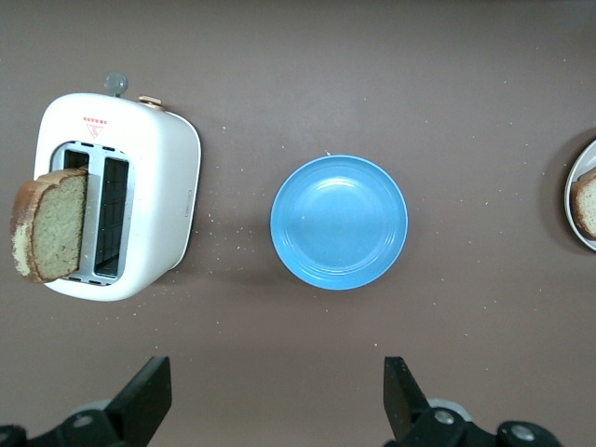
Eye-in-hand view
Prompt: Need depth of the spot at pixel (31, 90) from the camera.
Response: 505 millimeters

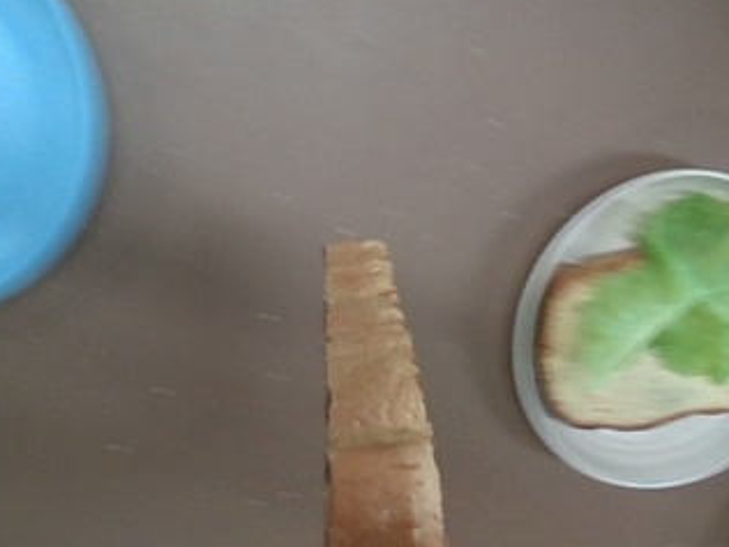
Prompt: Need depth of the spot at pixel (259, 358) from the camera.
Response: 507 millimeters

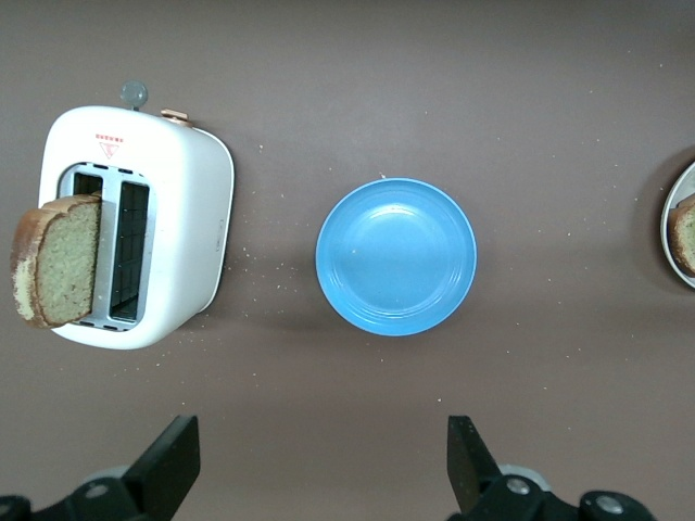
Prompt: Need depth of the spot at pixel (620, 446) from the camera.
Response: 595 millimeters

